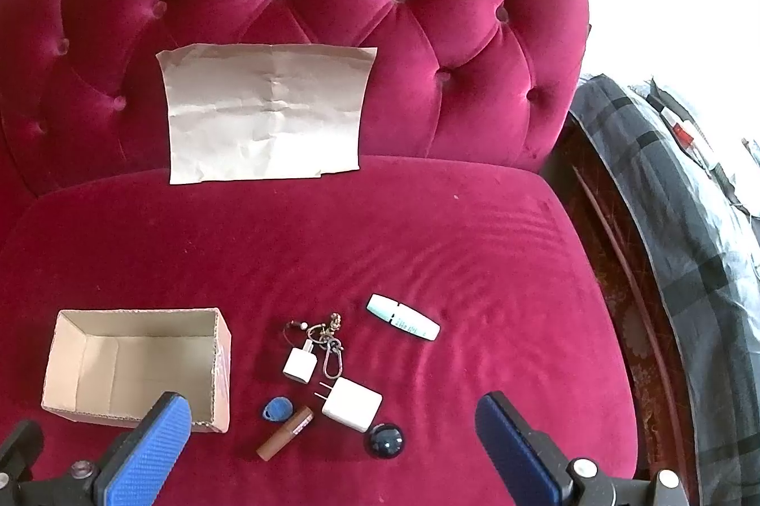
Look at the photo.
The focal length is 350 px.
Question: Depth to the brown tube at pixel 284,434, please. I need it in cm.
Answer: 33.6 cm

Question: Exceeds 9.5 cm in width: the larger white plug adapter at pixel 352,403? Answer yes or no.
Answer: no

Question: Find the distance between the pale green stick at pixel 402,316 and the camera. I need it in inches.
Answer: 15.6 in

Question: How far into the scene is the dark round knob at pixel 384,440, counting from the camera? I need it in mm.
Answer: 316 mm

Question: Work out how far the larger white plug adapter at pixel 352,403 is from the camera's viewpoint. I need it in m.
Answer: 0.343 m

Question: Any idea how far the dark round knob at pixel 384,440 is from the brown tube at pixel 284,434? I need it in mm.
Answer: 103 mm

